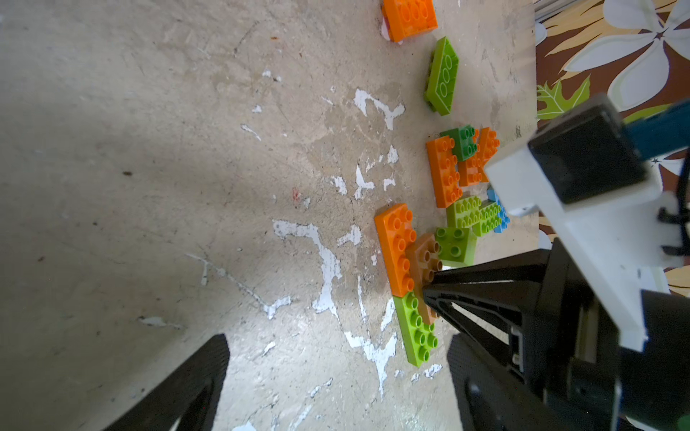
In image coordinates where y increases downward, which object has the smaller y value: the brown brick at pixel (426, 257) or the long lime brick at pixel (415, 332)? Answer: the brown brick
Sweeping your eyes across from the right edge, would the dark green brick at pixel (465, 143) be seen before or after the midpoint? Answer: before
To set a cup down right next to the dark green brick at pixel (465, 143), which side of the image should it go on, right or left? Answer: right
